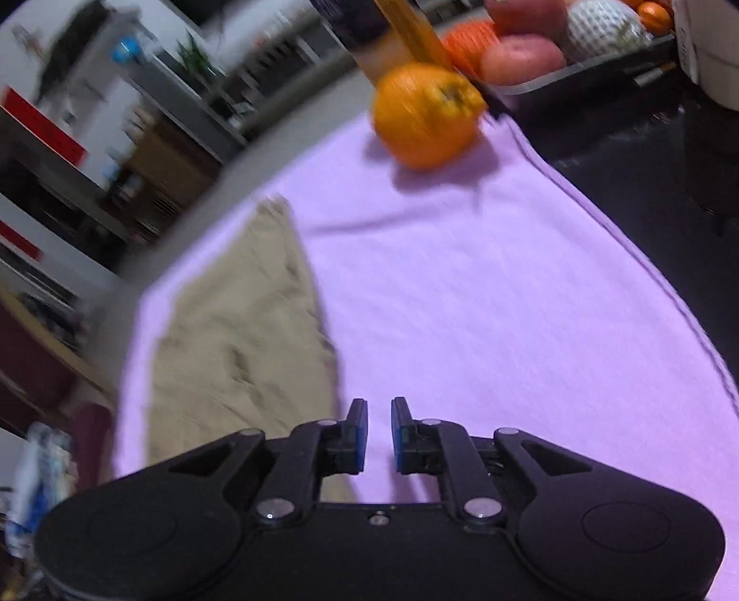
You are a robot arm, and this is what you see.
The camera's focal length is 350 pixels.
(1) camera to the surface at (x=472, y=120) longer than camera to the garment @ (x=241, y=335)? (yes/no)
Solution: no
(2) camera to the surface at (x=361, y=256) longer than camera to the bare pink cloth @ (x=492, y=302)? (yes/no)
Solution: yes
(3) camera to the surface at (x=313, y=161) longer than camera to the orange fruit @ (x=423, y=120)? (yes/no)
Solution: yes
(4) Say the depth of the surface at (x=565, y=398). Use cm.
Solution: approximately 17.3 cm
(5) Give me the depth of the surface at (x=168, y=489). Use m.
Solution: approximately 0.056 m
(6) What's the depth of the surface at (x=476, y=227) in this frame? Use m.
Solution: approximately 0.268 m
